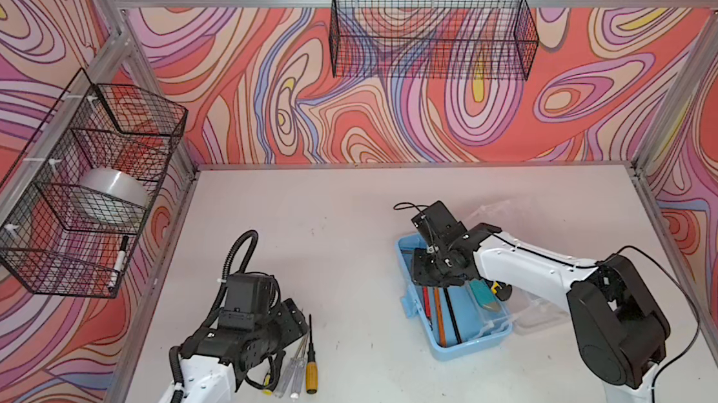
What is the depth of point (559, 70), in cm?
107.0
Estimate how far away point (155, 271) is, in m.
1.085
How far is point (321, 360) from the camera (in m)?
0.907
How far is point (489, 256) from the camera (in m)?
0.676
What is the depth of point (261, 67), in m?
1.064
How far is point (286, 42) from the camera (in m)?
1.024
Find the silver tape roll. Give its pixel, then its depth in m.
(111, 196), 0.712 m
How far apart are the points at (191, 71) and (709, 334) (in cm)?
125.3
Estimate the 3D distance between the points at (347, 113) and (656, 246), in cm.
79.1
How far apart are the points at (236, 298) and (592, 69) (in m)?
0.909
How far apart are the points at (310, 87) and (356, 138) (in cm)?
18.0
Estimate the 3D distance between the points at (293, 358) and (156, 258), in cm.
45.0
